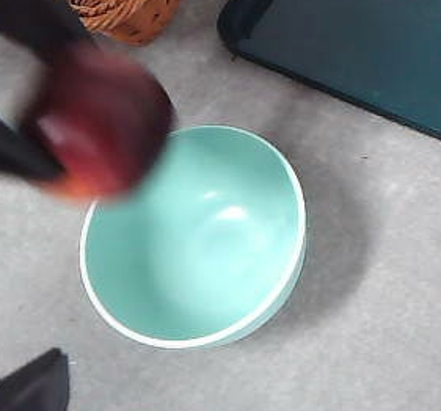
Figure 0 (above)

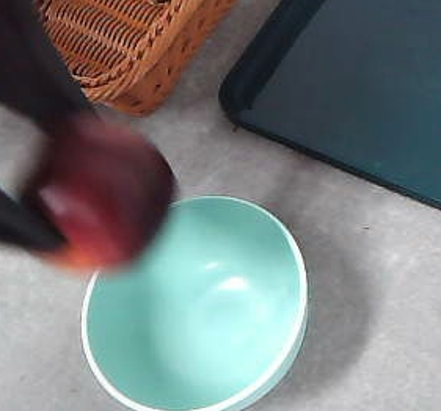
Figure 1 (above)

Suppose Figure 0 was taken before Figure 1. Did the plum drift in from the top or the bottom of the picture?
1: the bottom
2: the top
2
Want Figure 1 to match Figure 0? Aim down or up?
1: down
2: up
1
